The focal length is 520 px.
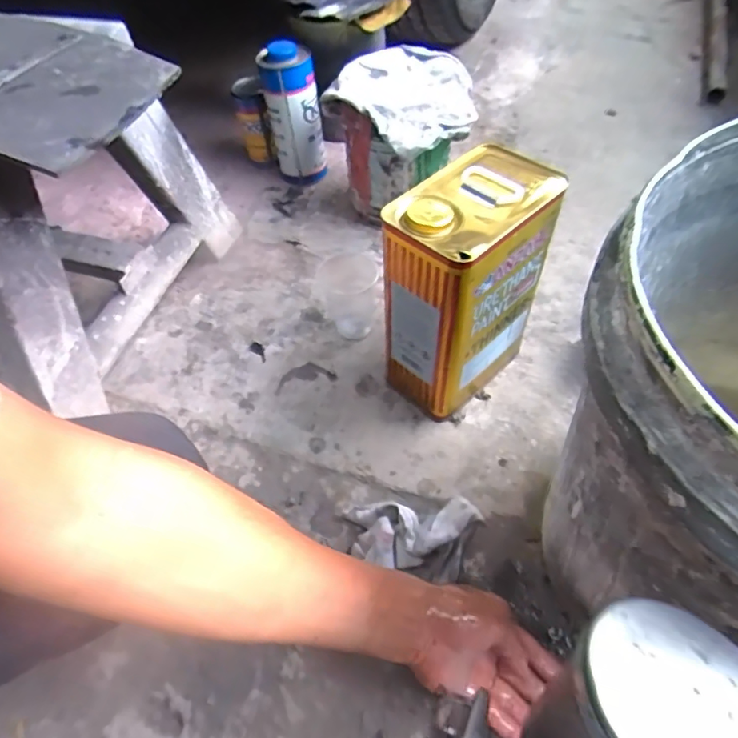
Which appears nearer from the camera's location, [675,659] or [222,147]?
[675,659]

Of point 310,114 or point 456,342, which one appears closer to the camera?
point 456,342

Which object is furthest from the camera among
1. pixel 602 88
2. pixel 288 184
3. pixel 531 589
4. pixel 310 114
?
pixel 602 88

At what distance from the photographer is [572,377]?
0.653 m

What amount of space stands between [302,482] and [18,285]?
0.352 m

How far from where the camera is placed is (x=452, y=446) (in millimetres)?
611

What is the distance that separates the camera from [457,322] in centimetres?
50.5

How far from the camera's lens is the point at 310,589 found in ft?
1.112

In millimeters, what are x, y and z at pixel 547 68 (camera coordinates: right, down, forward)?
(381, -639, 1116)

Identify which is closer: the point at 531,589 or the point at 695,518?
the point at 695,518

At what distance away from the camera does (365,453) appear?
614 millimetres

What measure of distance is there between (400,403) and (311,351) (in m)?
0.148

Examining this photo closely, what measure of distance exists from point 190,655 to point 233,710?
0.067 meters

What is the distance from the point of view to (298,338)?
72.9 centimetres

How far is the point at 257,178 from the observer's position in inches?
37.62

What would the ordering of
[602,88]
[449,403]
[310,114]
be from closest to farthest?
[449,403]
[310,114]
[602,88]

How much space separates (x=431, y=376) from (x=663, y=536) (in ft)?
1.046

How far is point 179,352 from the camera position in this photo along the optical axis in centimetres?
72.8

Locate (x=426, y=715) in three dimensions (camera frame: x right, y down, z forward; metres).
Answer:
(0.051, 0.307, 0.465)

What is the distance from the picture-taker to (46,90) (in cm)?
47.0

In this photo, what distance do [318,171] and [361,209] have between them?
14.0 centimetres

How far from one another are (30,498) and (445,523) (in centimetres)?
36.6

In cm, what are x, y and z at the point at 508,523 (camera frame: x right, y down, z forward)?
(14.7, 16.3, 55.1)
